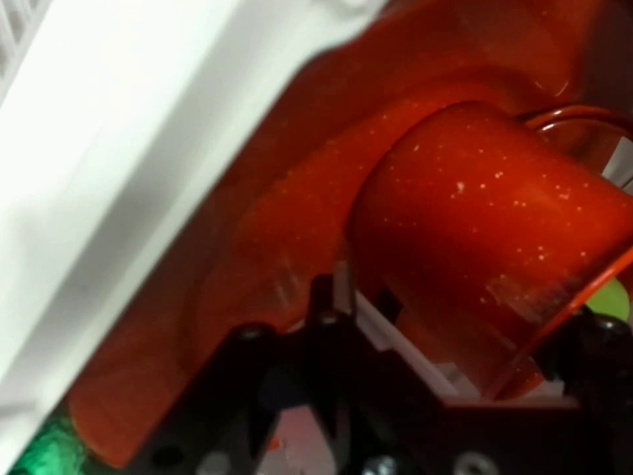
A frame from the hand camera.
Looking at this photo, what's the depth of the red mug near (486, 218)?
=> It's about 144 millimeters away.
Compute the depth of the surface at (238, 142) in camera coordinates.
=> I'd say 90 millimeters.
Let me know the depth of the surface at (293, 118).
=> Its depth is about 128 millimeters.
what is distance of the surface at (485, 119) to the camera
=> It's roughly 158 millimeters from the lens.
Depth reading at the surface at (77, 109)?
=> The surface at (77, 109) sits about 103 millimeters away.
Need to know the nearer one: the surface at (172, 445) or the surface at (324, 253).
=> the surface at (172, 445)
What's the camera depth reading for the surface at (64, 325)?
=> The surface at (64, 325) sits about 105 millimeters away.
